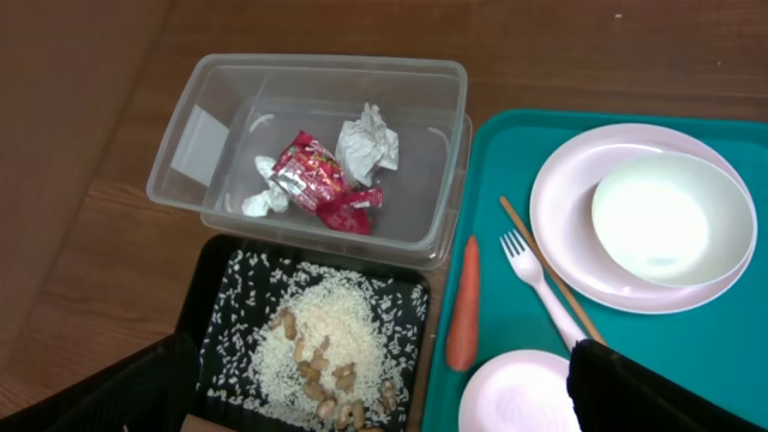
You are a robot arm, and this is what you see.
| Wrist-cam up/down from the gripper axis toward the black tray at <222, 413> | down |
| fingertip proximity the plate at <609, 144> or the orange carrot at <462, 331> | orange carrot |
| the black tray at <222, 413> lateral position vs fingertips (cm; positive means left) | +18 |
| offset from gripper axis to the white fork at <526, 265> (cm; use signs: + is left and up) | (-14, -14) |
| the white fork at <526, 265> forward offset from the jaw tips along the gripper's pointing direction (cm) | 25 |
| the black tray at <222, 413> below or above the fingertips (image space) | below |
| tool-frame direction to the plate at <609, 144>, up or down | down |
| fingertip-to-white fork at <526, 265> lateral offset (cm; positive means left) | -14 |
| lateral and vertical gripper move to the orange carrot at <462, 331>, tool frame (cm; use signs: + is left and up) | (-7, -18) |
